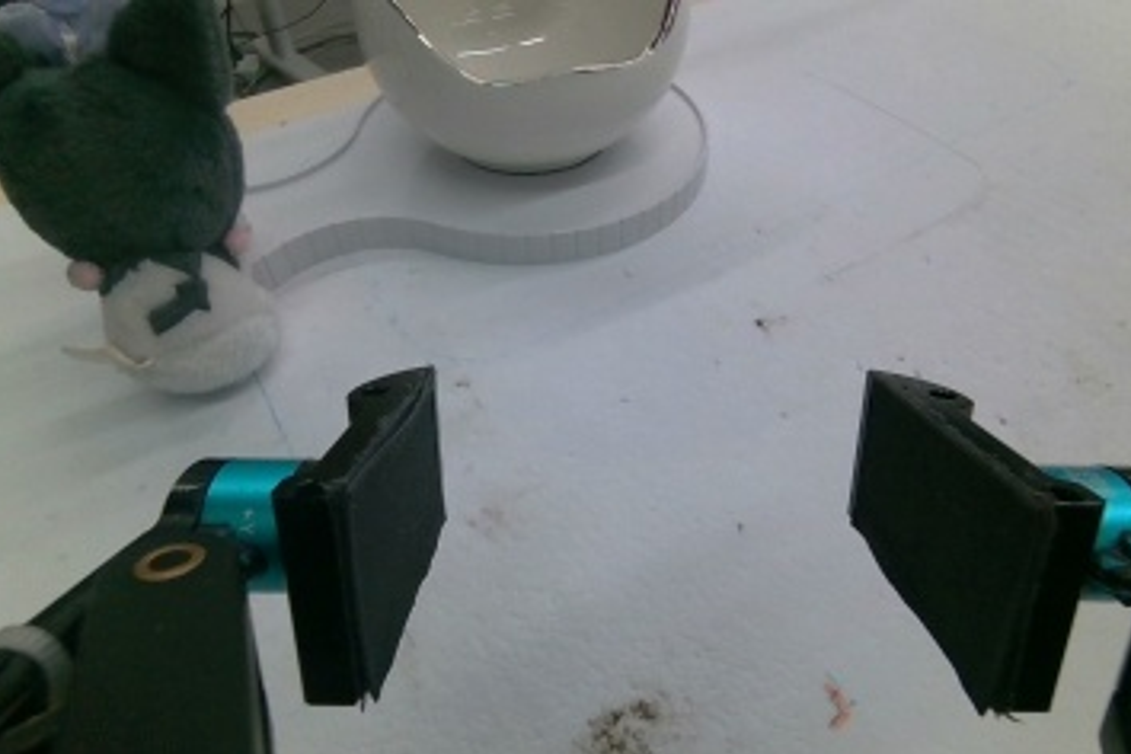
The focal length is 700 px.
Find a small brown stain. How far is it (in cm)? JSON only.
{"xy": [624, 730], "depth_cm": 17.2}
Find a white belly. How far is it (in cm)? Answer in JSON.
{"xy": [209, 346], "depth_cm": 21.6}
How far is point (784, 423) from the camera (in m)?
0.23
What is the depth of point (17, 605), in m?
0.19
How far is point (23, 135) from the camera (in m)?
0.18
